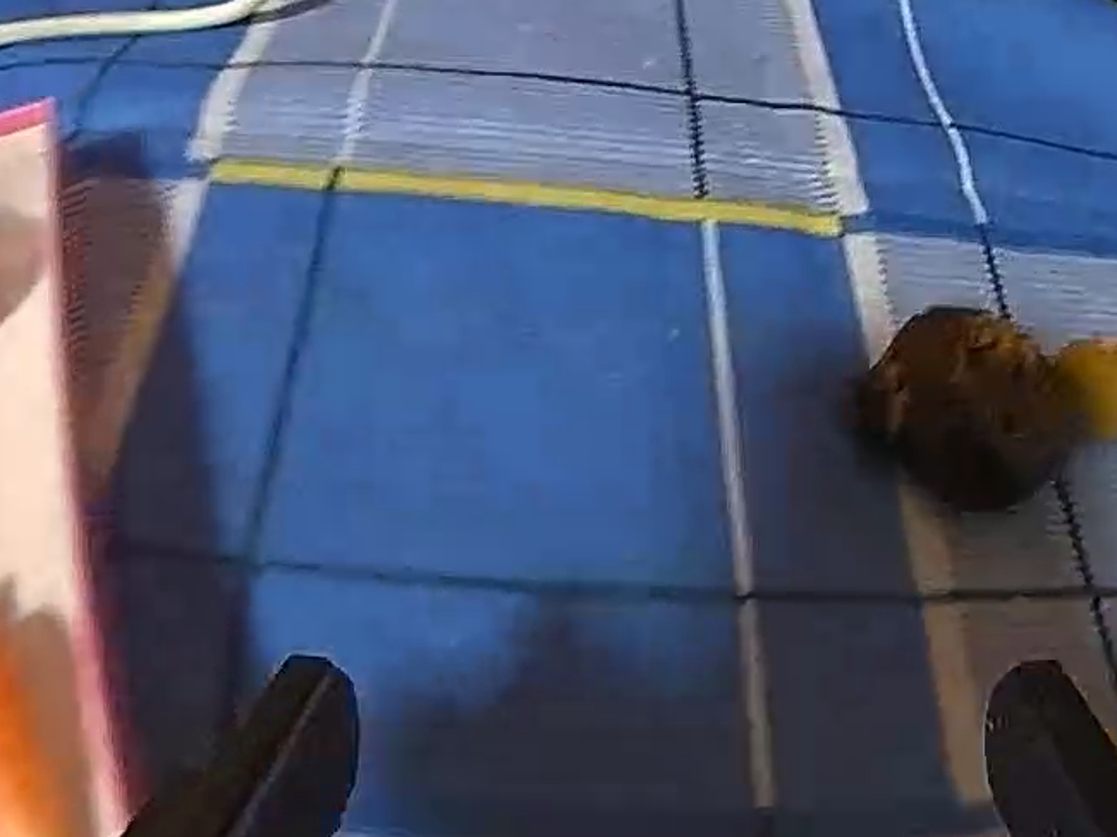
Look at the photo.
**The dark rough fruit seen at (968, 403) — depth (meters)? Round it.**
0.21 meters

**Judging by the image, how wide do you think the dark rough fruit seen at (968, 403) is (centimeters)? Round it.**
5 centimeters

